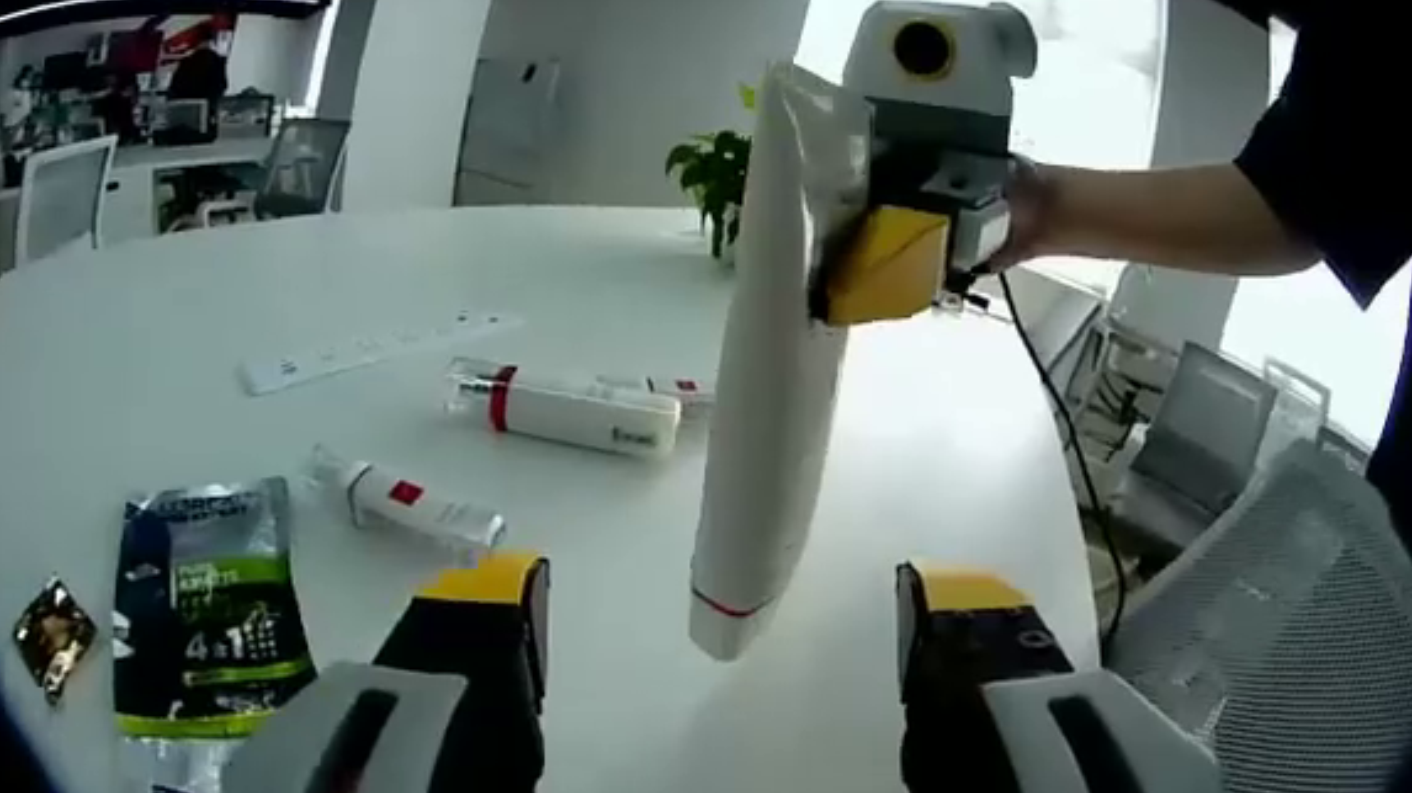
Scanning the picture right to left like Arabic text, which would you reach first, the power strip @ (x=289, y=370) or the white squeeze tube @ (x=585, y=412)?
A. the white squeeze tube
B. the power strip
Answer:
A
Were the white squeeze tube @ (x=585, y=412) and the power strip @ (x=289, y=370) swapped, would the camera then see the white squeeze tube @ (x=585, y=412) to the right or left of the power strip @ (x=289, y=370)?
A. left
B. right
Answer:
A
